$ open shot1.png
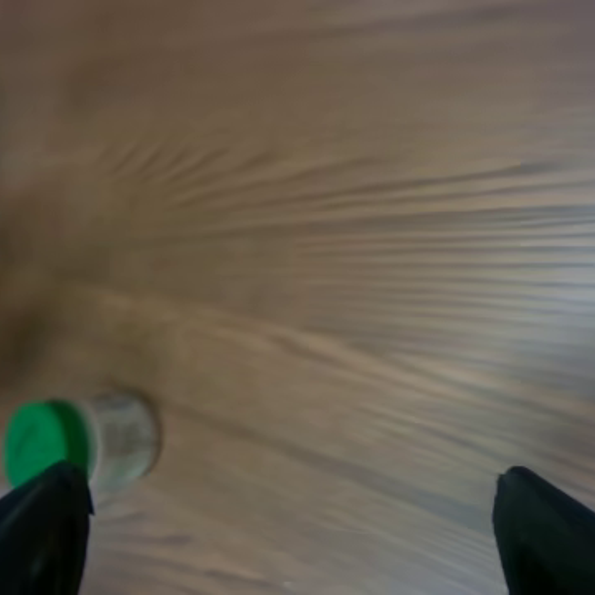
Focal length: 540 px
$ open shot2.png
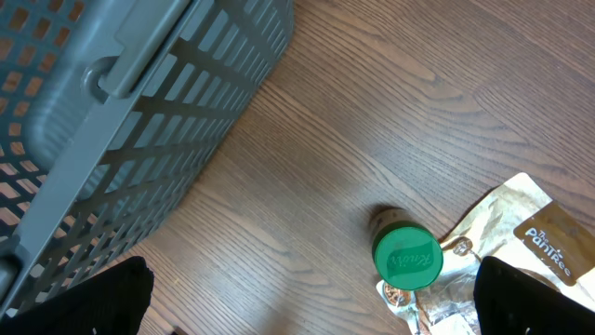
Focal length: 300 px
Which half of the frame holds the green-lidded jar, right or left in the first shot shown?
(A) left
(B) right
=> A
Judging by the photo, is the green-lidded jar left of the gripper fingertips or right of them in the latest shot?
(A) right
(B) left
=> A
